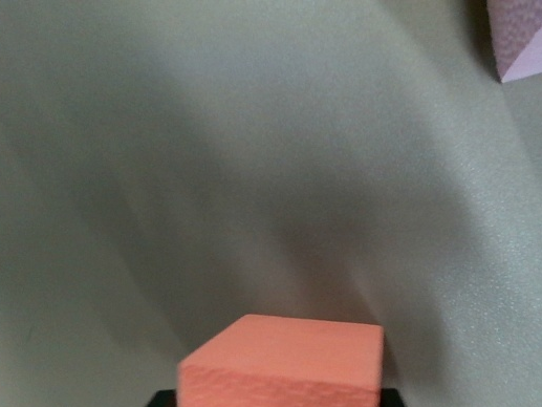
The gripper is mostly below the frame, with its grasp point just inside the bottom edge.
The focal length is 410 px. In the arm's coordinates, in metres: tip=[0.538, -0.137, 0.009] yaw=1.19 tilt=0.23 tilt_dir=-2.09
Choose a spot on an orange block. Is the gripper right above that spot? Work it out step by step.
Orange block: at (278, 395)
Where the gripper would land: (278, 401)
Offset right in the image ≈ 0.015 m
Offset up in the image ≈ 0.025 m
Image right, in the arm's axes = (cos(yaw), sin(yaw)) = (cos(1.19), sin(1.19)) = (0.372, 0.928)
Image up, in the arm's axes = (-sin(yaw), cos(yaw)) = (-0.928, 0.372)
Move = offset right × image right + offset up × image up = 0.015 × (0.372, 0.928) + 0.025 × (-0.928, 0.372) = (-0.018, 0.023) m
Target = tip + move = (0.538, -0.137) + (-0.018, 0.023) = (0.520, -0.114) m
Length of the move = √((-0.018)² + 0.023²) = 0.029 m
Lined up (within 0.02 m)? 0.029 ≥ 0.02, so no
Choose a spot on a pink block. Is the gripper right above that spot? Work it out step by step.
Pink block: at (541, 36)
Where the gripper would land: (278, 401)
Offset right in the image ≈ 0.086 m
Offset up in the image ≈ 0.124 m
Image right, in the arm's axes = (cos(yaw), sin(yaw)) = (cos(1.19), sin(1.19)) = (0.372, 0.928)
Image up, in the arm's axes = (-sin(yaw), cos(yaw)) = (-0.928, 0.372)
Move = offset right × image right + offset up × image up = 0.086 × (0.372, 0.928) + 0.124 × (-0.928, 0.372) = (-0.083, 0.126) m
Target = tip + move = (0.538, -0.137) + (-0.083, 0.126) = (0.455, -0.011) m
Length of the move = √((-0.083)² + 0.126²) = 0.151 m
Lined up (within 0.02 m)? 0.151 ≥ 0.02, so no
